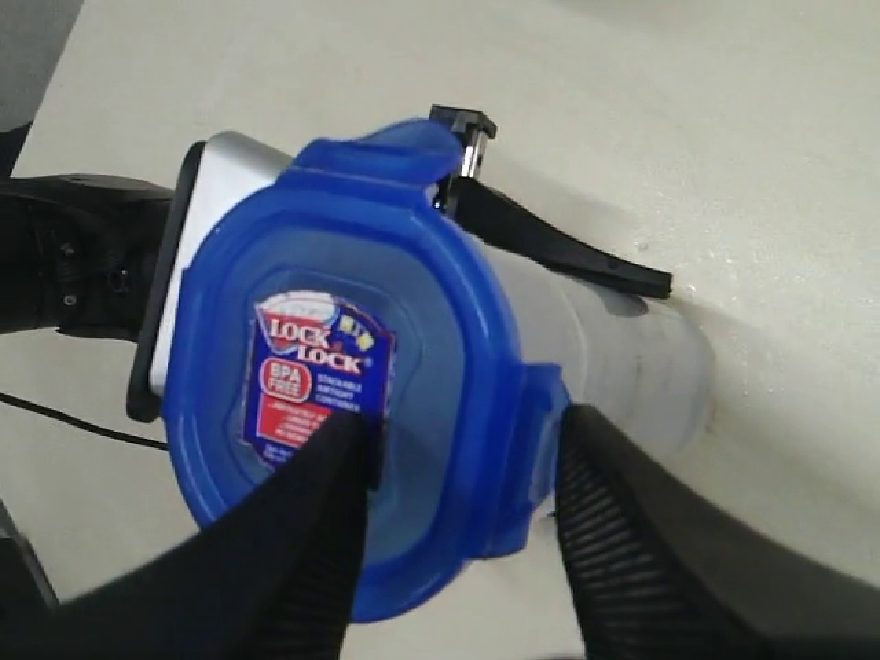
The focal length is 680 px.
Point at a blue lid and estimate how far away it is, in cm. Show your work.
Pixel: (334, 294)
Endpoints: (263, 190), (441, 586)
Size in pixels = √((441 − 263)² + (586 − 190)²) = 434 px
Physical size ≈ 7.9 cm
Distance from the camera = focal length × physical size ÷ size in pixels = 680 × 7.9 ÷ 434 = 12.4 cm
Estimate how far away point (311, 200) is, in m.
0.126
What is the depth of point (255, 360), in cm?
13.1
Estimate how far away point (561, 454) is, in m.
0.114
